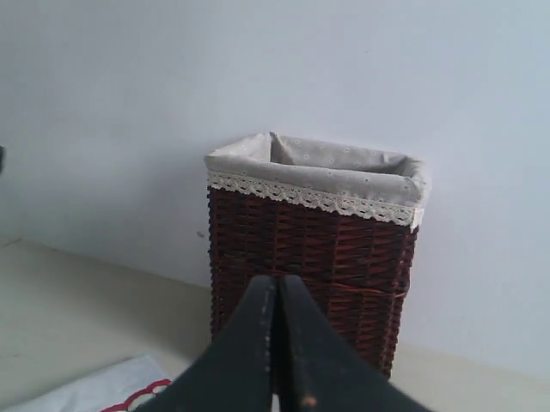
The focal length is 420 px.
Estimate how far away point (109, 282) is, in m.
0.94
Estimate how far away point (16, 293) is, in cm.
86.3
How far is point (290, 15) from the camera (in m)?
0.75
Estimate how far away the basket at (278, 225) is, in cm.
59.4
